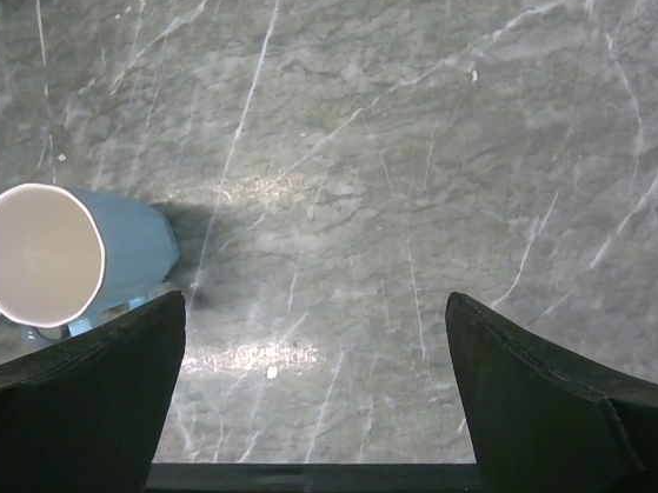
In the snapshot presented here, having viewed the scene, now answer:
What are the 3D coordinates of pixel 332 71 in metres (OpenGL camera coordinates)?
(0.003, 0.129, -0.341)

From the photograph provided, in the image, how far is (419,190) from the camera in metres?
0.334

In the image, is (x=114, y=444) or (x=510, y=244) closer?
(x=114, y=444)

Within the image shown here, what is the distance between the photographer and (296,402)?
1.165 ft

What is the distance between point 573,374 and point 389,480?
1.007 ft

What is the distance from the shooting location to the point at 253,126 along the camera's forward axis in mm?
351

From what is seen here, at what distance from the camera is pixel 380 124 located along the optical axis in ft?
1.104

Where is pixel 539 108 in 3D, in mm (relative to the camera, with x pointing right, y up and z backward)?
(147, 96, -319)

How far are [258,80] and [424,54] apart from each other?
12.4 cm

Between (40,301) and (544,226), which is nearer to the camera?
(40,301)

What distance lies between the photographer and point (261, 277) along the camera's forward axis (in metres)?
0.355

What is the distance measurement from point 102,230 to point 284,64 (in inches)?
7.11

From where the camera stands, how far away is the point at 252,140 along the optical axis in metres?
0.352

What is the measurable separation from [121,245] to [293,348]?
0.486ft

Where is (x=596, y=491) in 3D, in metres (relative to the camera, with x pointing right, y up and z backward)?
(0.038, -0.035, -0.065)

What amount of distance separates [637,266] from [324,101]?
0.249 metres

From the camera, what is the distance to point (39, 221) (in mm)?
277

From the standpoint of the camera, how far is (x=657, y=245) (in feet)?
1.020

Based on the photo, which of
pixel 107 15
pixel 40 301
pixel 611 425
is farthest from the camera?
pixel 107 15

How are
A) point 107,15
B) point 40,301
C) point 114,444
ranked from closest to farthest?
1. point 114,444
2. point 40,301
3. point 107,15

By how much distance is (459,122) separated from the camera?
32.8 cm

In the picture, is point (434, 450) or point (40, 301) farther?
point (434, 450)

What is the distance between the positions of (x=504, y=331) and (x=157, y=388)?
0.091m
